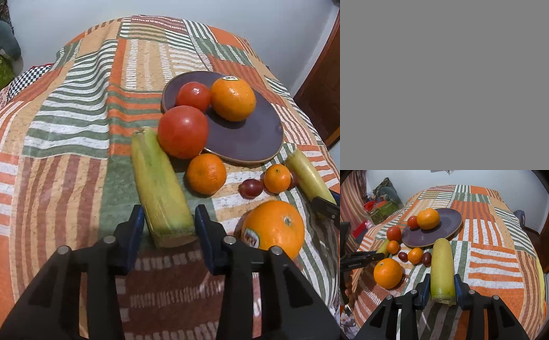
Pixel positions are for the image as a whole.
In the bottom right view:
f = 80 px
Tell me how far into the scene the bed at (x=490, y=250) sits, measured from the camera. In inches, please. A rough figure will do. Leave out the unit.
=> 6
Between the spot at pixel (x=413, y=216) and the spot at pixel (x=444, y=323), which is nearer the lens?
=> spot at pixel (x=444, y=323)
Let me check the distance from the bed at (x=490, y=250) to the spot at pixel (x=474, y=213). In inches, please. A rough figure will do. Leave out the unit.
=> 7
